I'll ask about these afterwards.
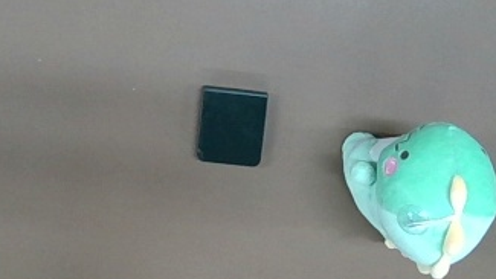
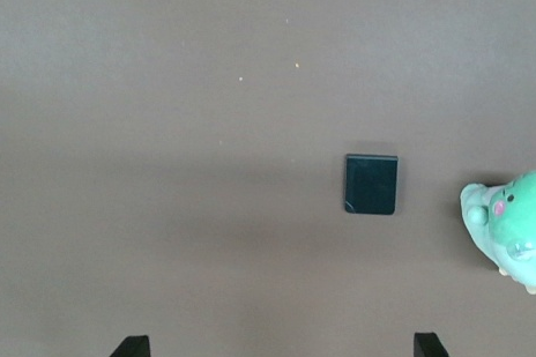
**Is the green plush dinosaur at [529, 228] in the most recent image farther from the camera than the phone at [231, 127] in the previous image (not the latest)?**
nope

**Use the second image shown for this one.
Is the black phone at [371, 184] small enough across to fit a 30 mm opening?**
nope

